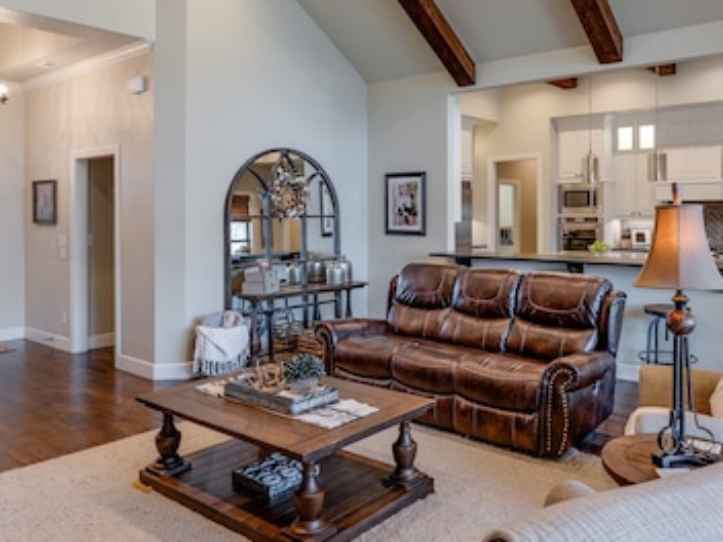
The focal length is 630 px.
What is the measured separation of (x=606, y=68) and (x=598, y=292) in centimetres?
242

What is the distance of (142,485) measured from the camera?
11.5 feet

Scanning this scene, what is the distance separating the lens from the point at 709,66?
6.82 meters

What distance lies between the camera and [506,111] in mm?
8682

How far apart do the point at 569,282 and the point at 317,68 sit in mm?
3736

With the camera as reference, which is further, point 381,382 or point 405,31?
point 405,31

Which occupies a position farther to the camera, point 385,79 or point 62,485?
point 385,79

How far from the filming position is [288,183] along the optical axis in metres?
6.26

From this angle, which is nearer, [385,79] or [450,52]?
[450,52]

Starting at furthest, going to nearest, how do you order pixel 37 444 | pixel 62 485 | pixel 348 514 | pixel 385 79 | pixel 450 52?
pixel 385 79
pixel 450 52
pixel 37 444
pixel 62 485
pixel 348 514

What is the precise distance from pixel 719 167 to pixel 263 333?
19.0 feet

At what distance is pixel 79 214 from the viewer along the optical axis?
666 centimetres

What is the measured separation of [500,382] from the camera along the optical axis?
3647 millimetres

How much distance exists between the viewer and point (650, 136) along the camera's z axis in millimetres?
7712

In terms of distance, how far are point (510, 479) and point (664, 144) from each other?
608 cm

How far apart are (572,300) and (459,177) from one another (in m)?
2.84

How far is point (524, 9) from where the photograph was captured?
17.0ft

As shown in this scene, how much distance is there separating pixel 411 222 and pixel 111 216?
3.13 meters

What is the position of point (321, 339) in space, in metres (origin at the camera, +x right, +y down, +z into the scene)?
(-0.26, 0.48, 4.72)

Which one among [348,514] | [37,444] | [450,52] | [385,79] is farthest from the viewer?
[385,79]

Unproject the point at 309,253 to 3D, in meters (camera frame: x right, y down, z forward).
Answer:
(-0.50, -0.20, 6.63)

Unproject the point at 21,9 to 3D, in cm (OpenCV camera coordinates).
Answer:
(-239, -190, 475)

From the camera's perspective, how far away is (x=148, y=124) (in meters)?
5.64
